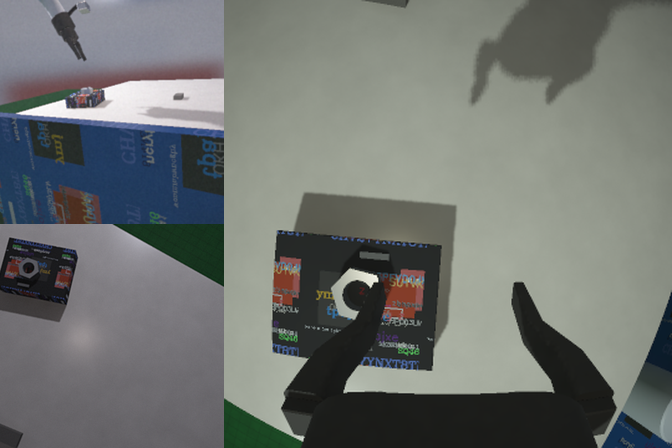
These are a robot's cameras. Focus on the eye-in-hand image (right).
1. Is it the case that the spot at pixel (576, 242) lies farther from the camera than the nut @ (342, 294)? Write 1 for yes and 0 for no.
1
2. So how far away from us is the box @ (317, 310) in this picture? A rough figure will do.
27 cm.
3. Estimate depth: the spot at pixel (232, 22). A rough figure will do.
32 cm.
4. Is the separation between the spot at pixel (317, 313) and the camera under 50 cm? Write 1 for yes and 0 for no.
1
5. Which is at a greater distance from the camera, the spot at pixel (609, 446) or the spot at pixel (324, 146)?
The spot at pixel (609, 446).
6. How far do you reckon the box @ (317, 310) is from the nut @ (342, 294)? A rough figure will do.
4 cm.
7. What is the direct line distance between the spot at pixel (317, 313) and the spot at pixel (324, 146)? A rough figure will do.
16 cm.
